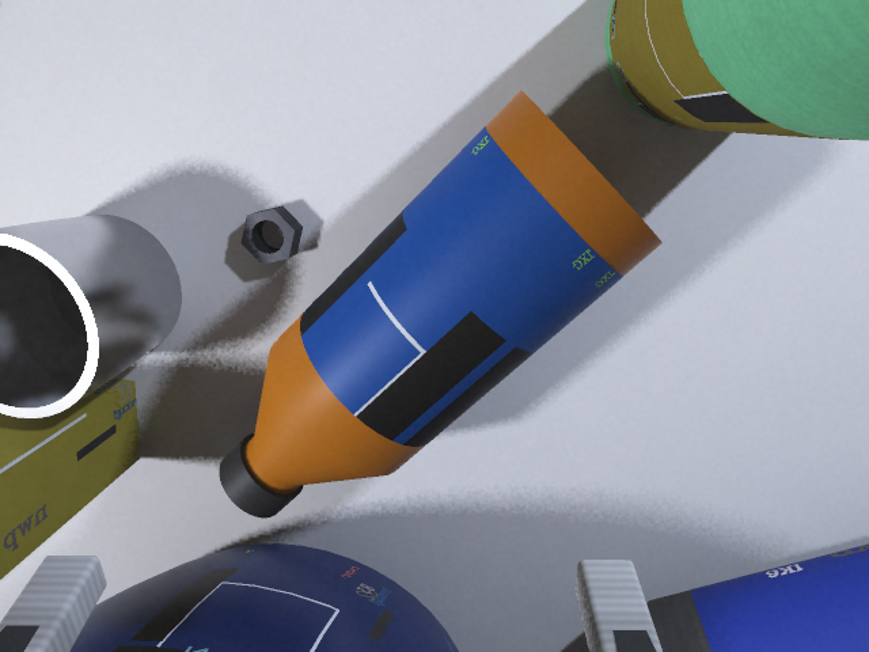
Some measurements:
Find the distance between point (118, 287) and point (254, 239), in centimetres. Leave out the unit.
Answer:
5.1
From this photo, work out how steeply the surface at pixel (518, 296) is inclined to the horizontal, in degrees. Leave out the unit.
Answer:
18
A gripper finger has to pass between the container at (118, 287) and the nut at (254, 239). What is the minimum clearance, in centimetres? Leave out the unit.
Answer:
3.5
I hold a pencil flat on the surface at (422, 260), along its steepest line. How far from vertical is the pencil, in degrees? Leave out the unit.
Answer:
58
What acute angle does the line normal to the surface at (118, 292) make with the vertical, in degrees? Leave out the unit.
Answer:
88
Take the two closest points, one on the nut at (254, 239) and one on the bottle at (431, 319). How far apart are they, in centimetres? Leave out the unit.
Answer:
2.3
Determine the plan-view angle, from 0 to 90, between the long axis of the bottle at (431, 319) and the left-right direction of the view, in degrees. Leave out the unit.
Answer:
45
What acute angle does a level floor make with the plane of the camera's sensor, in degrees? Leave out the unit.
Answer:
19
